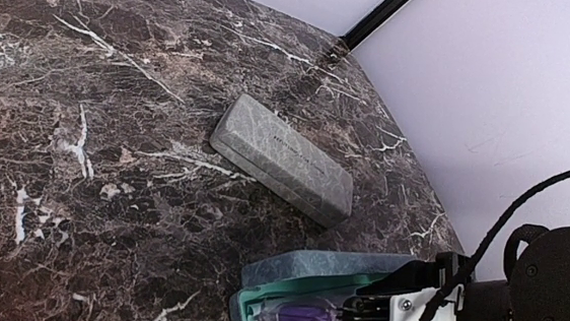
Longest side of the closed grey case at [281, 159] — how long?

roughly 0.161 meters

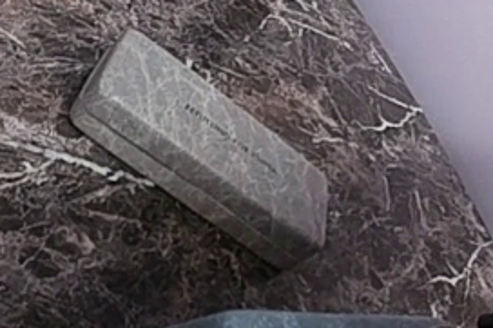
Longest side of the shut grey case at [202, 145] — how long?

roughly 0.161 meters

